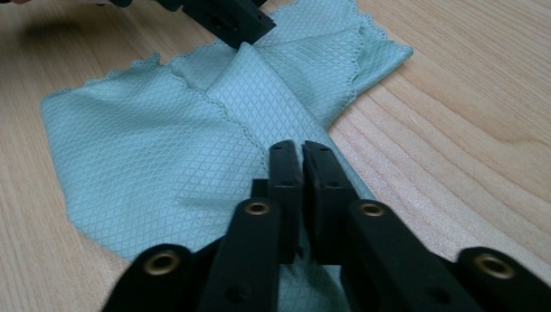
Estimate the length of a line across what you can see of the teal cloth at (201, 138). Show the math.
Physical span ≈ 13.0 cm
Edges: (60, 181), (365, 89)
Apparent span = √((365 - 60)² + (181 - 89)²) = 319 px
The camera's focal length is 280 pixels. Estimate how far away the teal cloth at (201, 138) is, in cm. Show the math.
Distance = focal length × physical span / apparent span = 280 × 13.0 / 319 = 11.4 cm
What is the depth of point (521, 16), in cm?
15.1
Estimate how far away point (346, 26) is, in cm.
15.4
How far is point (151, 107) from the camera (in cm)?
12.6
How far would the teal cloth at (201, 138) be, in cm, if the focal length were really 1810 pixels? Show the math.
Distance = focal length × physical span / apparent span = 1810 × 13.0 / 319 = 73.8 cm
